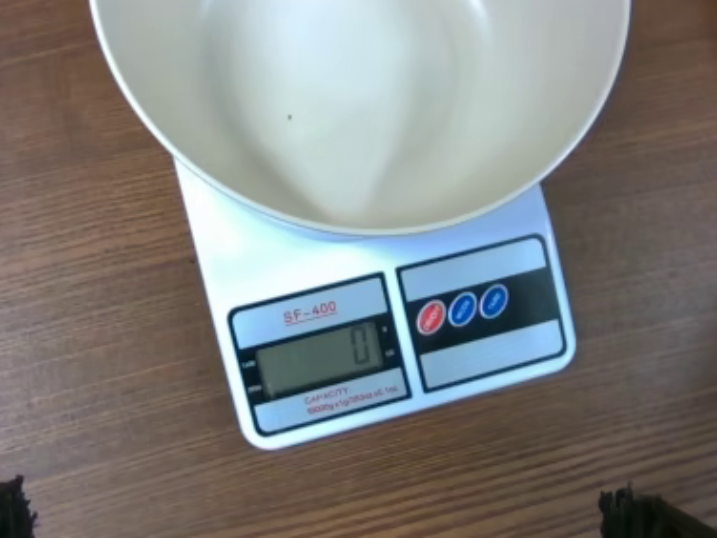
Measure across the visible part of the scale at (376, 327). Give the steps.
Physical span ≈ 14.9 cm
Edge pixels: (212, 309), (549, 227)
Span in pixels = √((549 - 212)² + (309 - 227)²) = 347 px
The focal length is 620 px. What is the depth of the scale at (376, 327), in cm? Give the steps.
Distance = focal length · physical span / span in pixels = 620 · 14.9 / 347 = 26.6 cm
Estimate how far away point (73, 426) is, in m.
0.27
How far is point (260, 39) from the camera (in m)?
0.24
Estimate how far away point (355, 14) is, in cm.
25.0
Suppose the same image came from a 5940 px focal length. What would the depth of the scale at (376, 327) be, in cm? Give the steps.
Distance = focal length · physical span / span in pixels = 5940 · 14.9 / 347 = 255.1 cm
